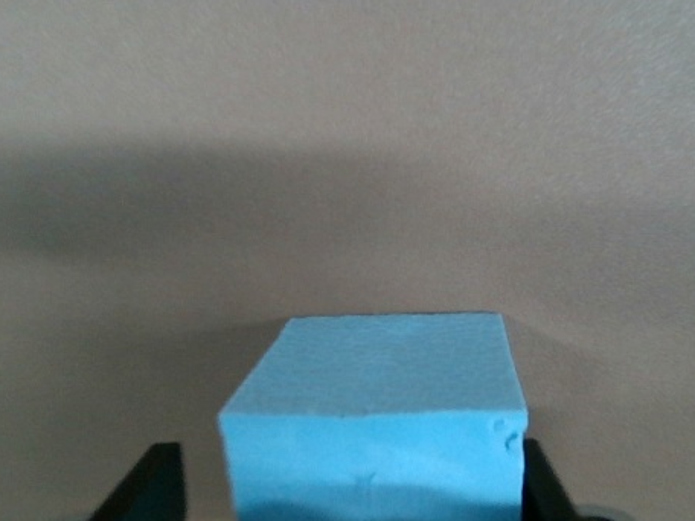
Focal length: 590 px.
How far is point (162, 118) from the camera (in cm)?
16.3
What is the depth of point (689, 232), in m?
0.16
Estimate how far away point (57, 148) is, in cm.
16.8
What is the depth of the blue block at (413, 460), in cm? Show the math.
Physical size ≈ 5.9 cm
Opposite edges: (227, 460), (522, 460)
Size in pixels = 522 − 227 = 295 px
Depth = focal length × physical size ÷ size in pixels = 590 × 5.9 ÷ 295 = 11.8 cm
